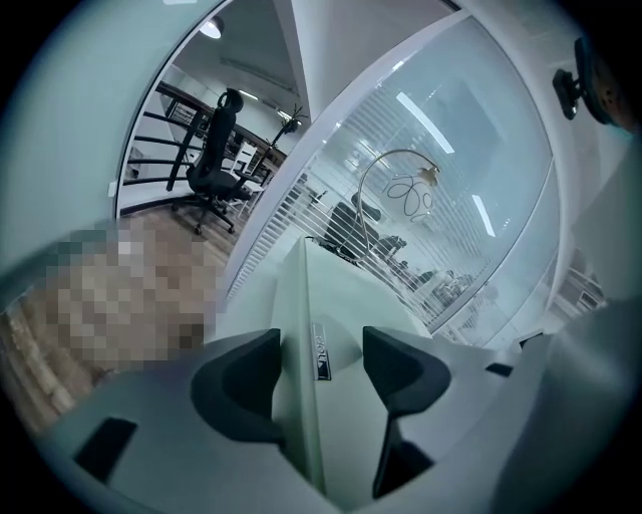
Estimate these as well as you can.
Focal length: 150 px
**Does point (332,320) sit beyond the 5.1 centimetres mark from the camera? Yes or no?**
Yes

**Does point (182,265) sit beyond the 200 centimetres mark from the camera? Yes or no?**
No

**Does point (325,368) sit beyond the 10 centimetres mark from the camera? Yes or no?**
No

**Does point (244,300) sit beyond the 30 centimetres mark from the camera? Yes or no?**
No

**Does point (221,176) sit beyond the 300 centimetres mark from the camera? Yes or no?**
No

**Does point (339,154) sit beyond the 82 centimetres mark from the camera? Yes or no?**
No

